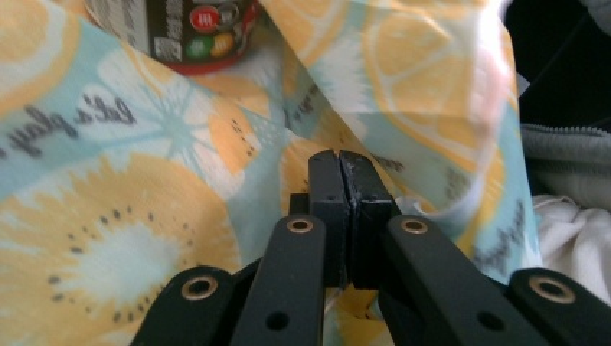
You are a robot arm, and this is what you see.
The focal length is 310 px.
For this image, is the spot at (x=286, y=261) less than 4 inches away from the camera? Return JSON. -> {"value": true}
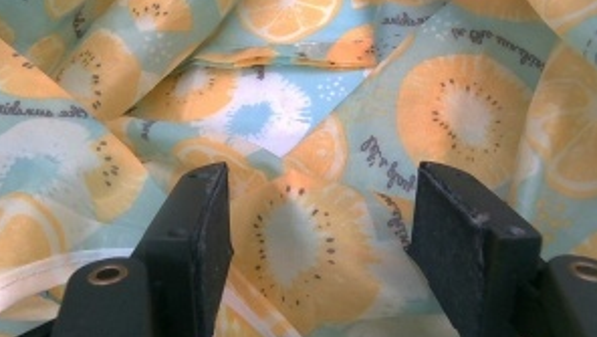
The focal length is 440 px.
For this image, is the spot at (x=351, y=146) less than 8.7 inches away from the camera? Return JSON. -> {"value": true}
